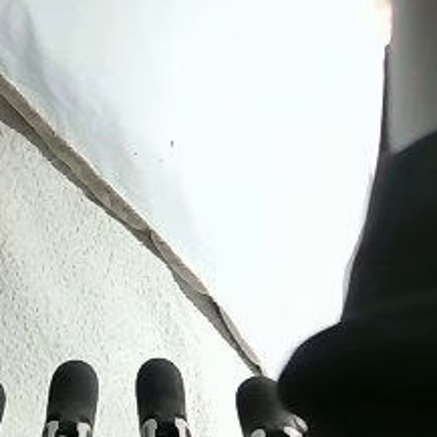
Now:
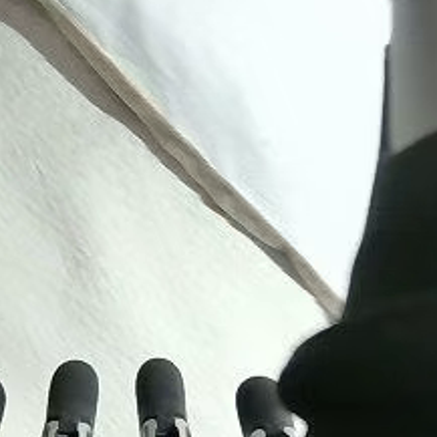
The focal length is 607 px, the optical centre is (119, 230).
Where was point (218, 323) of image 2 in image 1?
[97, 291]
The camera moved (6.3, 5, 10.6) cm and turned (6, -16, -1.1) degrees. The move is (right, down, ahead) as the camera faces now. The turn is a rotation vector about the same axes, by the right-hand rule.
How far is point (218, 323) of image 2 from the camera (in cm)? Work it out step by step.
In image 1: (97, 291)
Lens distortion: small
Without the rotation = (97, 291) rotated by (-6, 16, 1.1) degrees = (269, 361)
Parallax in x = 269 - 218 = 51 px
Pixels from centre = 269 - 119 = 150 px
Depth = (focal length * move right - pixels from centre * move ahead) / parallax = (607 * 6.3 - 150 * 10.6) / 51 = (3824.1 - 1590) / 51 = 2234.1 / 51 = 43.8 cm
